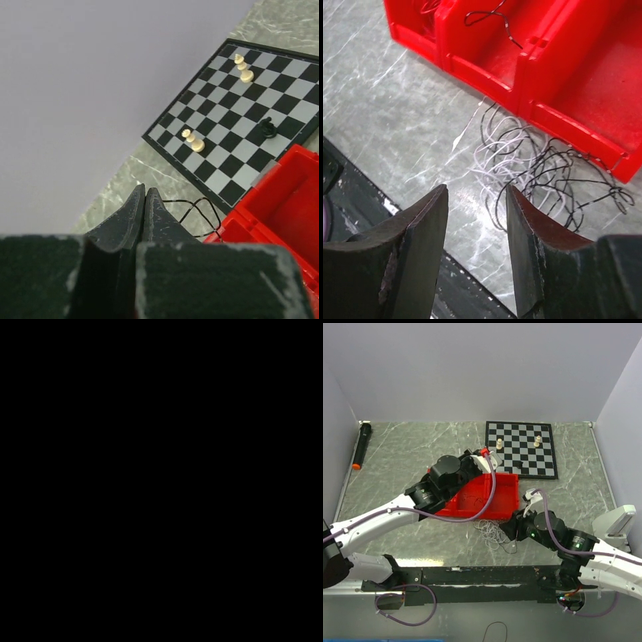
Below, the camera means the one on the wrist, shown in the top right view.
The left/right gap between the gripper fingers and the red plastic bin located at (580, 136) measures 8.8 cm right.
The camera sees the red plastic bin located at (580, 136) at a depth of 22.8 cm.
